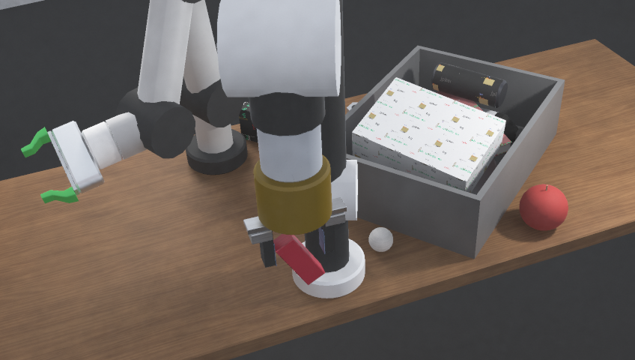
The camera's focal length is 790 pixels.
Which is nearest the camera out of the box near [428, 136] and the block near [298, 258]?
the block
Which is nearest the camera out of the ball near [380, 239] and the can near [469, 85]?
the ball
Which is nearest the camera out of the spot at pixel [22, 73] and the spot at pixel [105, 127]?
the spot at pixel [105, 127]
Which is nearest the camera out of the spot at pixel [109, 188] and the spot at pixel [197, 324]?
the spot at pixel [197, 324]
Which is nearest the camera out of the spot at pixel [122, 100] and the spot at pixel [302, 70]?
the spot at pixel [302, 70]
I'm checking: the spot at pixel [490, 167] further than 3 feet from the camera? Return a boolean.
true
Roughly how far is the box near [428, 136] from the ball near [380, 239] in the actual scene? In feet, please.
roughly 0.6 feet
